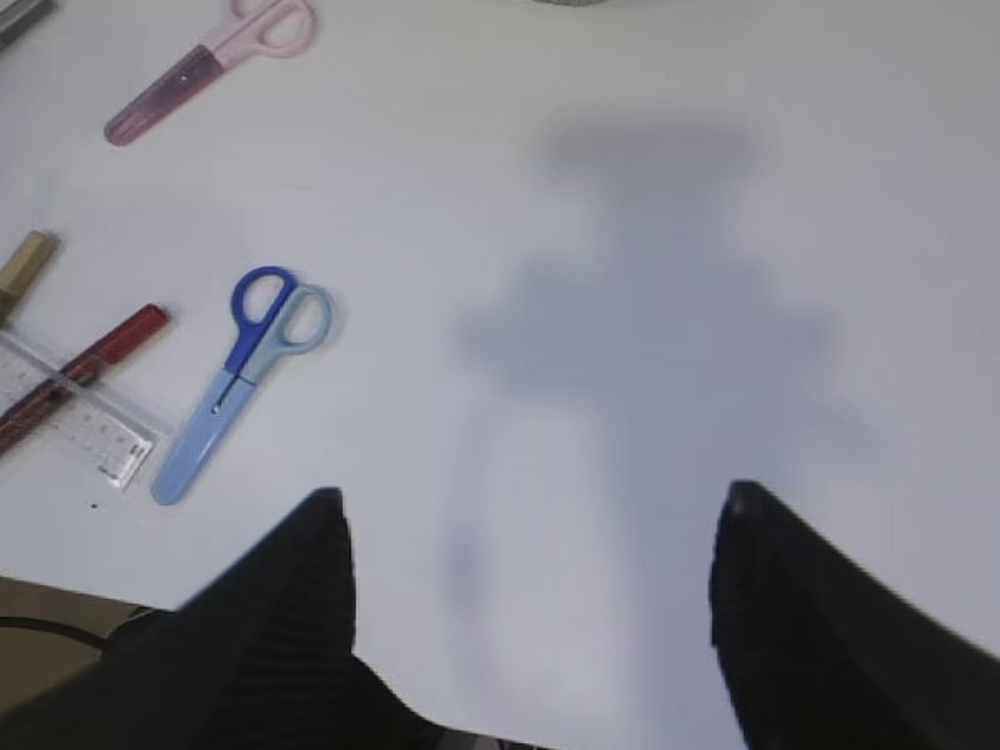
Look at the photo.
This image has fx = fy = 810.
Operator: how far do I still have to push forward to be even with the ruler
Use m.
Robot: 0.245
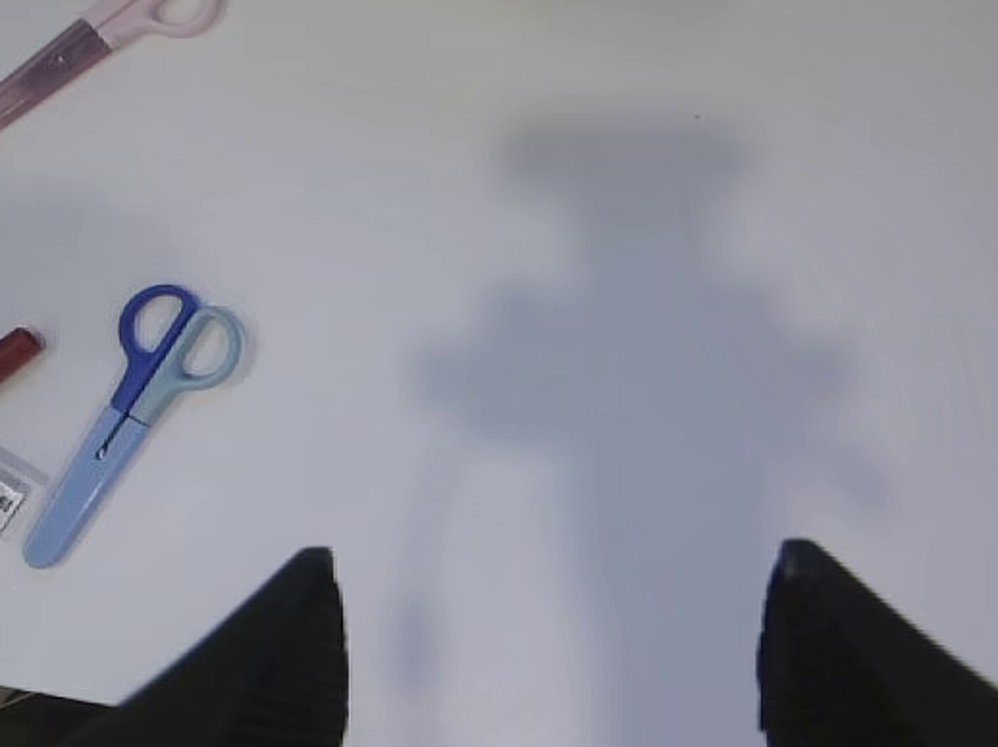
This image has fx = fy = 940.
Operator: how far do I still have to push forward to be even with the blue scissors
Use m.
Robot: 0.251
